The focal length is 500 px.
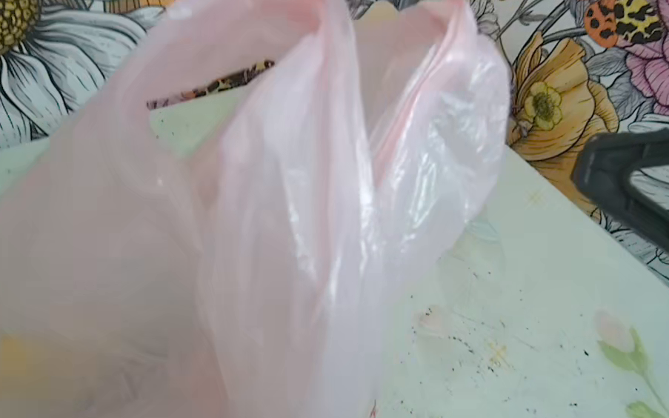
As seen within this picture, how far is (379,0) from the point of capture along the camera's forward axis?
0.72 metres

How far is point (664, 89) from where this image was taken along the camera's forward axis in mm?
560

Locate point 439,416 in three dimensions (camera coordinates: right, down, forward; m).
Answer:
(0.088, 0.159, 0.415)

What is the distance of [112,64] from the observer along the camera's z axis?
52.4 centimetres

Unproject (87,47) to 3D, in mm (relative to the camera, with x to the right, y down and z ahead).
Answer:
(-238, -148, 495)

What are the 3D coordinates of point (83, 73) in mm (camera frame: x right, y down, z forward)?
(-249, -128, 510)

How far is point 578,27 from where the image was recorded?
2.001 feet

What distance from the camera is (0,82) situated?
0.47m

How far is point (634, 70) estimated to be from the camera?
1.897ft

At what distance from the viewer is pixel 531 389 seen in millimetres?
447

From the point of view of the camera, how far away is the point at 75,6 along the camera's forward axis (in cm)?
46.2

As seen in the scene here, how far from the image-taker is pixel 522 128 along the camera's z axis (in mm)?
725
